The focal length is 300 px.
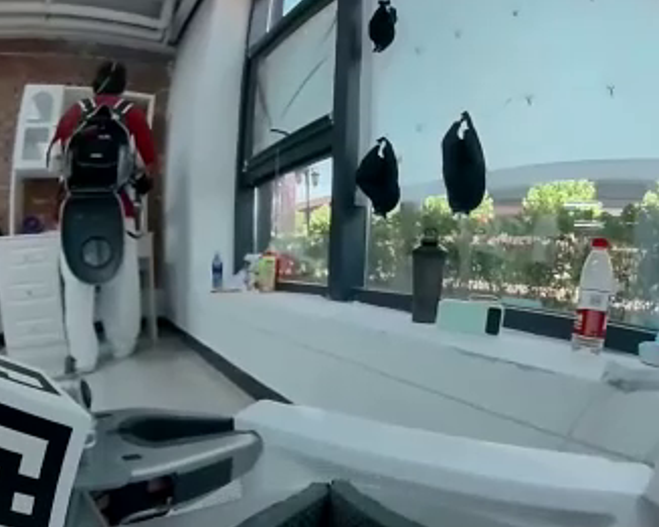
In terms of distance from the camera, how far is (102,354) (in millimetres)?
1500

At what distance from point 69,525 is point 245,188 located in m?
1.896

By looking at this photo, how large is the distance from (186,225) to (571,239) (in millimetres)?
1831

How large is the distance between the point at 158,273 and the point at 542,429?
264.8 cm

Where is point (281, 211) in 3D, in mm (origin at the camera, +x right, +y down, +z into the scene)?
(-244, -276, 1607)

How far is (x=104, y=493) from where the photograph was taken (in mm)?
96

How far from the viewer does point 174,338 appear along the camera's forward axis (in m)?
2.014

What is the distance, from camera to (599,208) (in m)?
0.578

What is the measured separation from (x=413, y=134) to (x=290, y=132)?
27.35 inches

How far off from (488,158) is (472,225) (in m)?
0.191

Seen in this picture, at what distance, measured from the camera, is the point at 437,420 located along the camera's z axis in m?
0.482

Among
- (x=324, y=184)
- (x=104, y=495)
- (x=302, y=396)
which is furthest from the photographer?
(x=324, y=184)

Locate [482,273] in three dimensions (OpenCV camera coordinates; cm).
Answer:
(41.6, 1.6, 79.4)

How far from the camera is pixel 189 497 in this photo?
4.95 inches

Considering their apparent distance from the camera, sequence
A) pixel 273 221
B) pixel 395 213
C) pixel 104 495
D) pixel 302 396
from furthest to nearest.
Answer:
pixel 273 221
pixel 395 213
pixel 302 396
pixel 104 495

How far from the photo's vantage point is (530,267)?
695 mm

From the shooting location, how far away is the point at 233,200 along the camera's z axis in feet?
6.060

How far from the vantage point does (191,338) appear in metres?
1.735

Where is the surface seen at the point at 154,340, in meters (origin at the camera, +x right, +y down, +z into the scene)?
(-1.241, 0.496, 1.936)

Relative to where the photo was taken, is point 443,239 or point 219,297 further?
point 219,297

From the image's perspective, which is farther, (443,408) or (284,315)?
(284,315)

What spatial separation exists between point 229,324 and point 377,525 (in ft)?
4.103

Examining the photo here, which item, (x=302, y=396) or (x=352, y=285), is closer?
(x=302, y=396)
